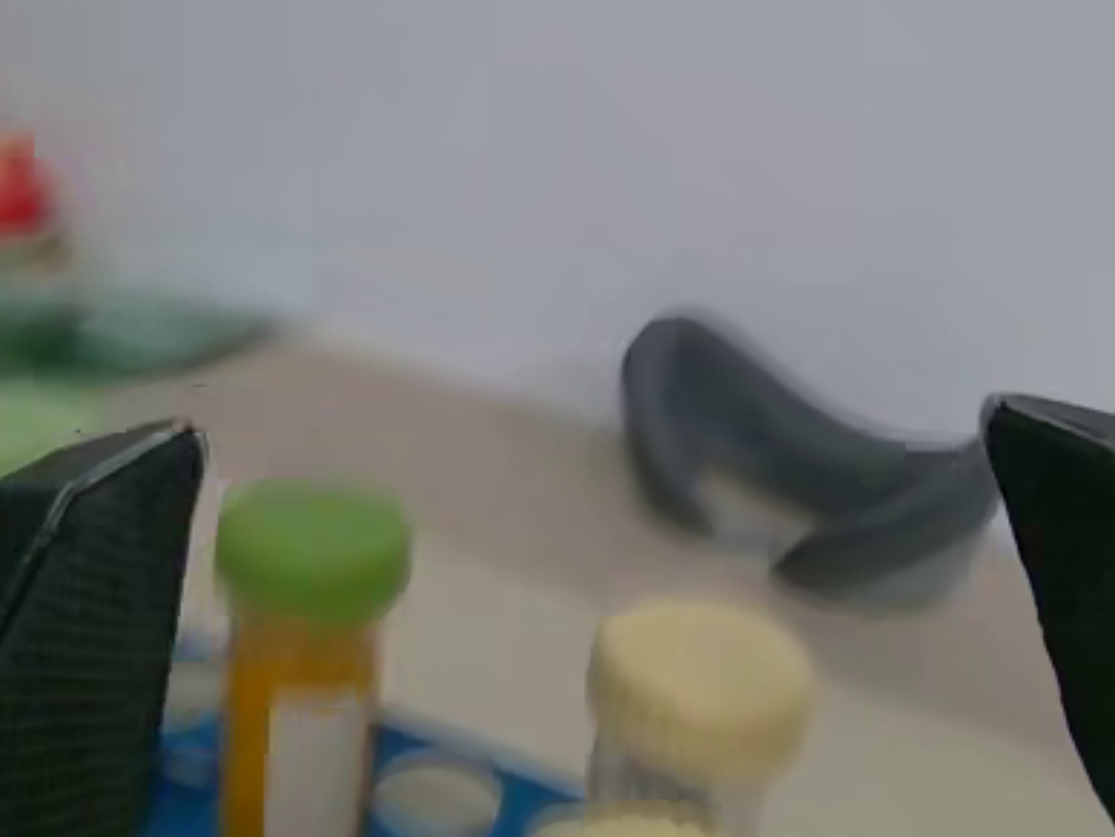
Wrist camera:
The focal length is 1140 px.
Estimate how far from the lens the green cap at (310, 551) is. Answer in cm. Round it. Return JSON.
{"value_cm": 19}
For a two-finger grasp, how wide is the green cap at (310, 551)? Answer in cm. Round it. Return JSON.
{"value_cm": 3}
